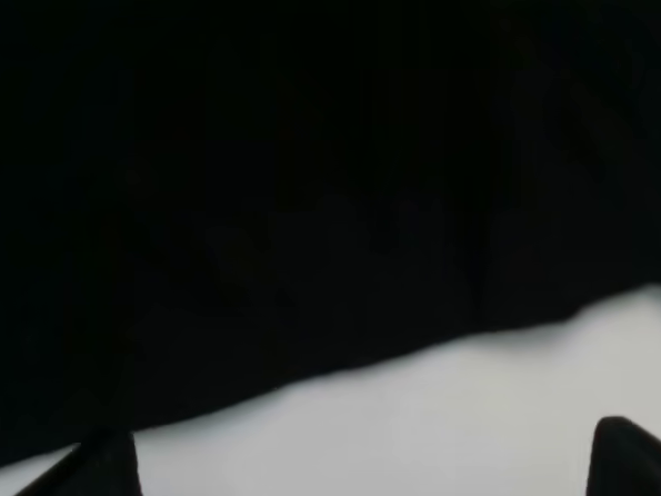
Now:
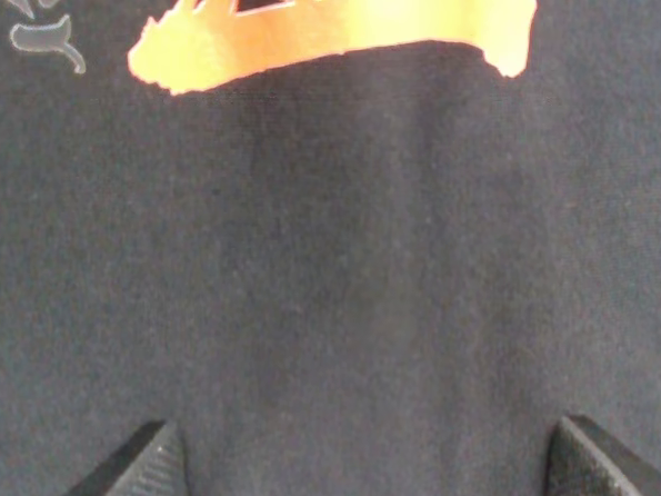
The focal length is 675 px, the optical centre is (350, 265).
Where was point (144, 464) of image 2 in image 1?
on the gripper
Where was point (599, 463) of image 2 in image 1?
on the gripper
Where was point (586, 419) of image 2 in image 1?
on the gripper
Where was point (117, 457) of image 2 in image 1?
on the gripper
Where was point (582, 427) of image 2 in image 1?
on the gripper
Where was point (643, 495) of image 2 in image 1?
on the gripper
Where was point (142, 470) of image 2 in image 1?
on the gripper
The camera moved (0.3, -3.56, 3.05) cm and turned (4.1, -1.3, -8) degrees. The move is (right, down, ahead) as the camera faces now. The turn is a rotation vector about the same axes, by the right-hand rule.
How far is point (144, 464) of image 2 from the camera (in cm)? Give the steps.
In image 1: it moves with the camera, so can't triangulate
Depth: about 9.9 cm
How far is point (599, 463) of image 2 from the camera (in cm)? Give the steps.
In image 1: it moves with the camera, so can't triangulate
Depth: about 9.9 cm
